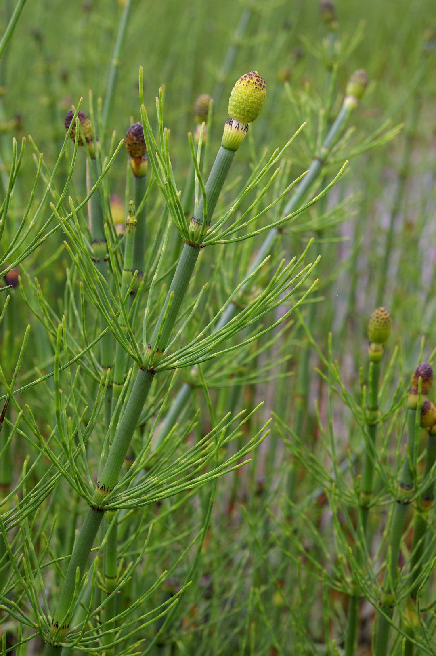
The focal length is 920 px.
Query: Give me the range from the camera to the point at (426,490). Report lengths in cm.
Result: Somewhere near 32.8 cm.
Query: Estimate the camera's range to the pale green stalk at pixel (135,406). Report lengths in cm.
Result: The depth is 26.3 cm.
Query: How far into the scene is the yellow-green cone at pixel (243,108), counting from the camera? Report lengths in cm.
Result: Its depth is about 24.8 cm.
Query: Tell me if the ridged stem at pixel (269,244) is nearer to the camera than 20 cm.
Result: no
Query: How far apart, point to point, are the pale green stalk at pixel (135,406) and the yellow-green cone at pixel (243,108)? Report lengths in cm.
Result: About 8.8 cm, straight-line.
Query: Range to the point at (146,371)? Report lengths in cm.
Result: The depth is 26.3 cm.
